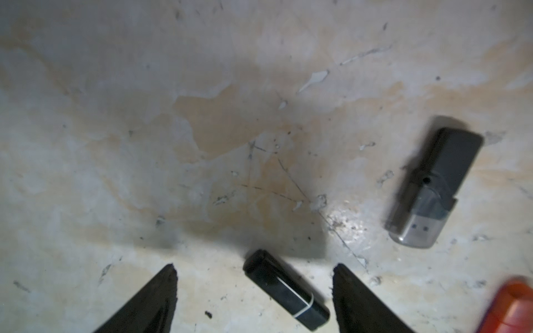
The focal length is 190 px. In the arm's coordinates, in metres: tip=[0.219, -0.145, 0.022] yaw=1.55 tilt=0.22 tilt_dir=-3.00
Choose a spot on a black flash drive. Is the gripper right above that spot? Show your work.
Black flash drive: pixel (426, 204)
Spot straight below the gripper: (262, 263)
Offset right in the image: about 0.075 m
Offset up in the image: about 0.036 m
Image right, in the arm's axes = (cos(yaw), sin(yaw)) = (cos(1.55), sin(1.55)) = (0.021, 1.000)
Image up, in the arm's axes = (-sin(yaw), cos(yaw)) = (-1.000, 0.021)
Move = offset right * image right + offset up * image up = 0.075 * (0.021, 1.000) + 0.036 * (-1.000, 0.021) = (-0.034, 0.076) m
New position = tip + move = (0.219, -0.145) + (-0.034, 0.076) = (0.185, -0.069) m
Distance to move = sqrt((-0.034)^2 + 0.076^2) = 0.083 m
Lined up (within 0.02 m)? 0.083 >= 0.02, so no
